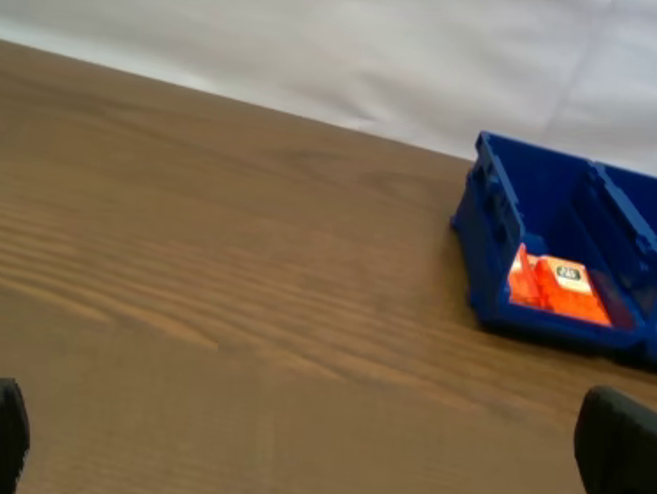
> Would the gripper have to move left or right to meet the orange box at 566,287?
right
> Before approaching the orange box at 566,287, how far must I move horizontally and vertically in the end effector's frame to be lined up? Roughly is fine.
right 17 cm, down 15 cm
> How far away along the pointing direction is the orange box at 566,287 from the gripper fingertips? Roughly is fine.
26 cm
